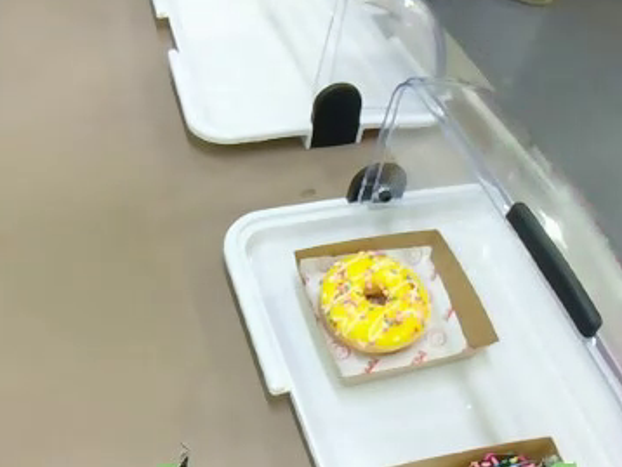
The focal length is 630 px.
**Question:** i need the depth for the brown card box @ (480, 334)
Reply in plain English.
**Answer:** Along the camera's viewing axis, the brown card box @ (480, 334) is 20.5 inches out.

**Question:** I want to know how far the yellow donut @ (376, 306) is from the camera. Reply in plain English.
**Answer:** The distance between the lens and the yellow donut @ (376, 306) is 20.1 inches.

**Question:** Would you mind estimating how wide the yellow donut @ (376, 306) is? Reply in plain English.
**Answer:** The yellow donut @ (376, 306) is approximately 3.6 inches in width.

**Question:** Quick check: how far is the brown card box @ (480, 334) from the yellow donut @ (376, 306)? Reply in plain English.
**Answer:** The direct distance between the brown card box @ (480, 334) and the yellow donut @ (376, 306) works out to 3.6 inches.

